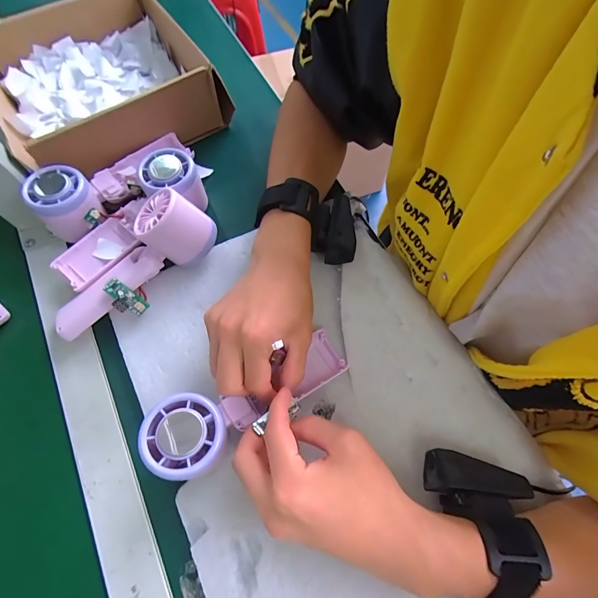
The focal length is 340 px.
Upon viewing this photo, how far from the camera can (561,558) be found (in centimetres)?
18.9

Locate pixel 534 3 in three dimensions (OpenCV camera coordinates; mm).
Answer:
(119, -148, 175)

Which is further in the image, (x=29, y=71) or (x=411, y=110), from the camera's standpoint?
(x=29, y=71)

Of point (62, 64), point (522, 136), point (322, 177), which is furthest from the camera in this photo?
point (62, 64)

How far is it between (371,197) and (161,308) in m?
1.144

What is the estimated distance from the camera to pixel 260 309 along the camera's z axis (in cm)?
24.0

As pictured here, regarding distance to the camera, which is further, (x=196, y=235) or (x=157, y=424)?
(x=196, y=235)

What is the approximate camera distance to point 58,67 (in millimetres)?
426

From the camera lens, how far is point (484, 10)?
194mm

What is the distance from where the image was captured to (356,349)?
0.972ft

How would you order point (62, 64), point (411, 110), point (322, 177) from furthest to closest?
point (62, 64), point (322, 177), point (411, 110)

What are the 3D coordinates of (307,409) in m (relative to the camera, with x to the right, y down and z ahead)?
(0.008, 0.097, 0.294)

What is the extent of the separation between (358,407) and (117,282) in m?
0.237

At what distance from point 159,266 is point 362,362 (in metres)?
0.210

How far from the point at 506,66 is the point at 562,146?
0.258 ft

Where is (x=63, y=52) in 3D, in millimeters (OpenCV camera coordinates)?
(-283, -296, 431)

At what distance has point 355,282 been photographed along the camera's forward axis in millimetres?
325

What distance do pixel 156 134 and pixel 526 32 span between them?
35.4cm

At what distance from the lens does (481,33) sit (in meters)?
0.198

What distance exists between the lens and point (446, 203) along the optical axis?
0.254 metres

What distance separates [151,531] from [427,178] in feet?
1.133

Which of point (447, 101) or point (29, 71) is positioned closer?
point (447, 101)

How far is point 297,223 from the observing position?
29.5 centimetres
